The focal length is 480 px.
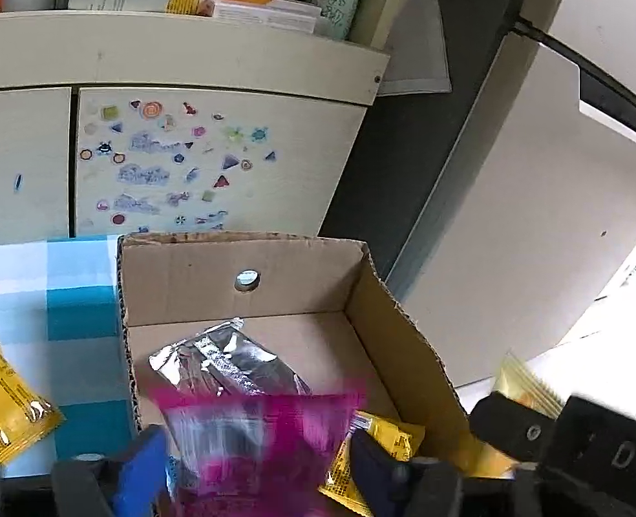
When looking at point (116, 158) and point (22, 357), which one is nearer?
point (22, 357)

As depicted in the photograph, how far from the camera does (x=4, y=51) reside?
262 millimetres

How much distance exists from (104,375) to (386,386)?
8.12 inches

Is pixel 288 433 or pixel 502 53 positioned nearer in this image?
pixel 288 433

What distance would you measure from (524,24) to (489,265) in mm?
278

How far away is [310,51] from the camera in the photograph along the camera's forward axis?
15.14 inches

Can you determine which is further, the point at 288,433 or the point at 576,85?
the point at 576,85

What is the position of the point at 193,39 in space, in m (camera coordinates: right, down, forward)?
(-0.089, -0.170, 0.332)

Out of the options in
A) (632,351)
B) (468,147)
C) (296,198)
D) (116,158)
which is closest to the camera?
(116,158)

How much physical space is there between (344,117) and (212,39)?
15.3 cm

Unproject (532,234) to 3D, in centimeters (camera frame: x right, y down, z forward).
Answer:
(26.0, -3.5, 54.1)

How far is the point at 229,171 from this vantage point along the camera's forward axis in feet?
1.406

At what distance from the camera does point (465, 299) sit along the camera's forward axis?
574 millimetres

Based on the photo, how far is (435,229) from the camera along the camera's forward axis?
1.566 ft

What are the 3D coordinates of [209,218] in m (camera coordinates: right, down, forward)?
(-0.103, -0.040, 0.452)

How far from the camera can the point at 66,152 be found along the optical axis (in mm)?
338

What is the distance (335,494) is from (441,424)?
8.9cm

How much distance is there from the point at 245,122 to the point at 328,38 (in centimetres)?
10.4

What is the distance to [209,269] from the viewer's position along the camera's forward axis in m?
0.326

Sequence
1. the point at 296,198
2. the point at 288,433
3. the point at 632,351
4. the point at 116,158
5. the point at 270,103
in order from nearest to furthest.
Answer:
the point at 288,433
the point at 116,158
the point at 270,103
the point at 296,198
the point at 632,351

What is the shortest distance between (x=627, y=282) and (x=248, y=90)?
1599 mm

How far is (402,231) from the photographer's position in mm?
528

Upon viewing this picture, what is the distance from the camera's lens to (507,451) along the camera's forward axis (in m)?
0.129
